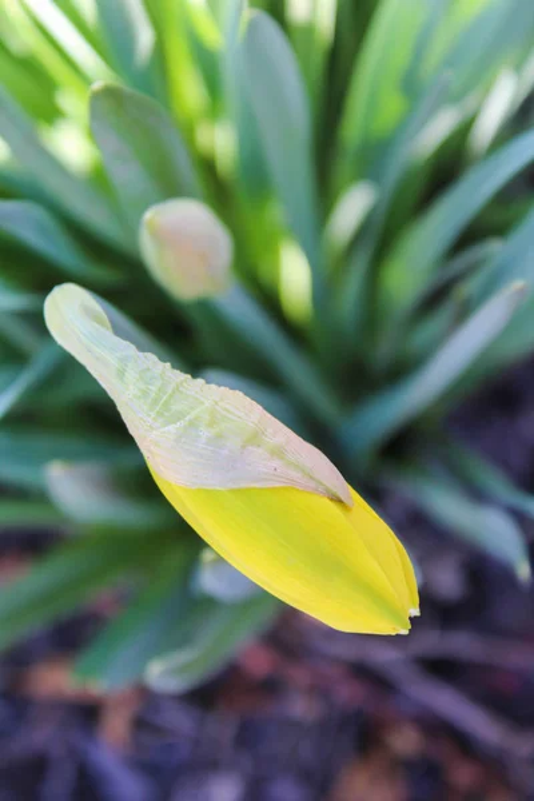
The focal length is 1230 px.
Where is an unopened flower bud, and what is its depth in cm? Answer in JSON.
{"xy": [186, 248], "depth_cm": 30.4}
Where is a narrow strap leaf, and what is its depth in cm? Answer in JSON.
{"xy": [285, 130], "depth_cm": 33.3}
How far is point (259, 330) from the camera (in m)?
0.35
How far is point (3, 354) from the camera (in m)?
0.37
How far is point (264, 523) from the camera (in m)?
0.23
